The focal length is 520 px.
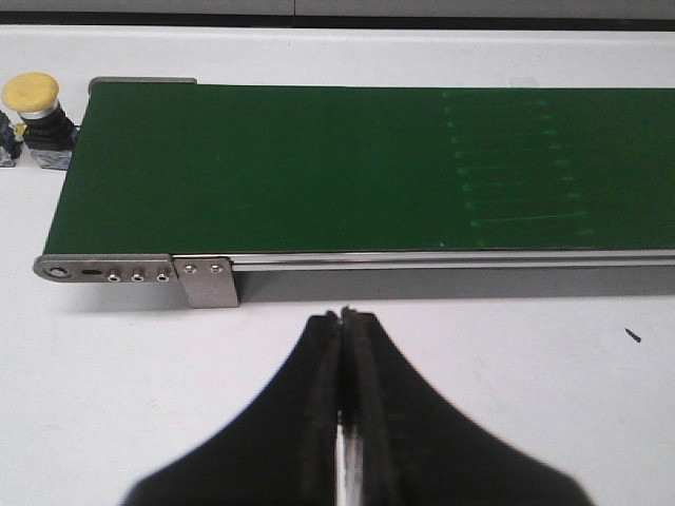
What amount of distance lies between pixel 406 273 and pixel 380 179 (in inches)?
3.35

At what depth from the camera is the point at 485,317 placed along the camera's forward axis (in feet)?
1.257

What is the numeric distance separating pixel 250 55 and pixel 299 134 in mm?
189

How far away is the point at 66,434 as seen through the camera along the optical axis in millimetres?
321

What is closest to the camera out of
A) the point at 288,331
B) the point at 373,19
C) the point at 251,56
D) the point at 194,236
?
the point at 194,236

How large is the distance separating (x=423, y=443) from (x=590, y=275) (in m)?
0.387

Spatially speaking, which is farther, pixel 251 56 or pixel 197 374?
pixel 251 56

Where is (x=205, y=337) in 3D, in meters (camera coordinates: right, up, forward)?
(-0.093, -0.075, 0.361)

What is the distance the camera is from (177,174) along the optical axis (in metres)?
0.349

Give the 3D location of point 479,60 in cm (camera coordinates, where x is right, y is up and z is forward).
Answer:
(14.5, 17.4, 53.4)

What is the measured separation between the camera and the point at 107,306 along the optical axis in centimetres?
36.9

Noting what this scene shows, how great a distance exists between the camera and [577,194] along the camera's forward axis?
1.169 ft

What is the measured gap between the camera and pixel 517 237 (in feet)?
1.098

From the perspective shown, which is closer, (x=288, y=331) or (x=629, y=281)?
(x=288, y=331)

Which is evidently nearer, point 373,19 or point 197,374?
point 197,374

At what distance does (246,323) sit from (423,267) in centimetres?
13.2

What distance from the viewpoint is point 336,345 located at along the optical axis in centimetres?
10.7

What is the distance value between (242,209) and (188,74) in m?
0.227

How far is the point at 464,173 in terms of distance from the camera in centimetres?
36.2

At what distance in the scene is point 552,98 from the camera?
1.329 feet

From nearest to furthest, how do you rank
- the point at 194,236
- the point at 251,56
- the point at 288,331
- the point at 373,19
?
1. the point at 194,236
2. the point at 288,331
3. the point at 251,56
4. the point at 373,19

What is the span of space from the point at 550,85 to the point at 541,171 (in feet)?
0.640

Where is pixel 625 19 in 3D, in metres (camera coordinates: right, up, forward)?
(0.325, 0.237, 0.588)
